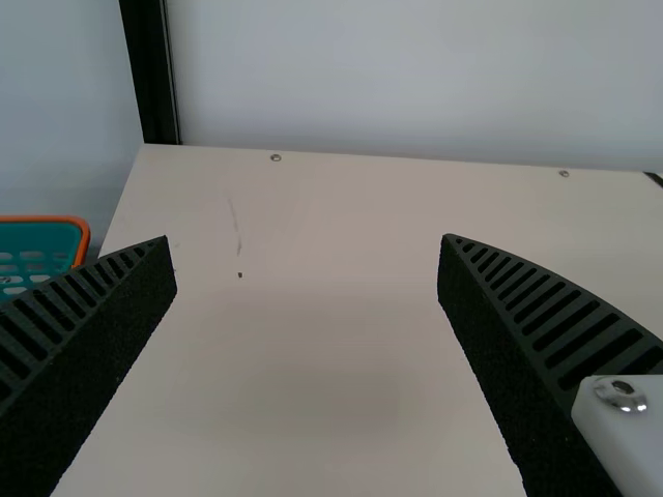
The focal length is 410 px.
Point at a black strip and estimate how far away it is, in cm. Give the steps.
Pixel: (152, 69)
Endpoints: (132, 74), (171, 69)
Size in the image = √((171 - 132)² + (74 - 69)²) = 39 px
Actual size ≈ 4.3 cm
Distance from the camera = focal length × actual size / size in the image = 410 × 4.3 / 39 = 45.2 cm
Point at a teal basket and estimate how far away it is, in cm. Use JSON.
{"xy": [39, 251], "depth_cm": 46.4}
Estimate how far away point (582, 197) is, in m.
0.574
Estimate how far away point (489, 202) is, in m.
0.530
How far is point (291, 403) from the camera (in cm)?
29.8
